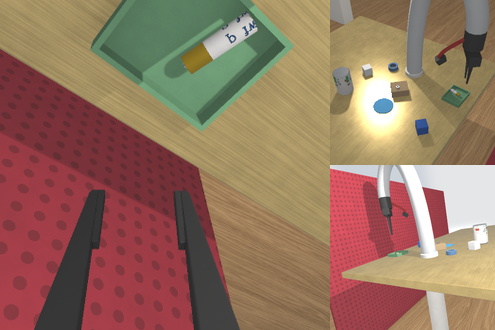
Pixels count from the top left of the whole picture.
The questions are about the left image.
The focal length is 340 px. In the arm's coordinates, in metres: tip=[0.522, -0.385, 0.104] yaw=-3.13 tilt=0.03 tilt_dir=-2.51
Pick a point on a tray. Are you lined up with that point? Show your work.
Tray: at (182, 26)
Going straight down, the gripper lands at: (137, 80)
Error right in the picture ~ 0.030 m
Error up in the picture ~ 0.033 m
Picture right, in the arm's axes = (cos(yaw), sin(yaw)) = (cos(-3.13), sin(-3.13)) = (-1.000, -0.012)
Picture up, in the arm's axes = (-sin(yaw), cos(yaw)) = (0.012, -1.000)
Move = error right * picture right + error up * picture up = 0.030 * (-1.000, -0.012) + 0.033 * (0.012, -1.000) = (-0.030, -0.033) m
New position = tip + move = (0.522, -0.385) + (-0.030, -0.033) = (0.492, -0.418) m
Distance to move = sqrt((-0.030)**2 + (-0.033)**2) = 0.045 m
Lined up (within 0.02 m)? 0.045 >= 0.02, so no
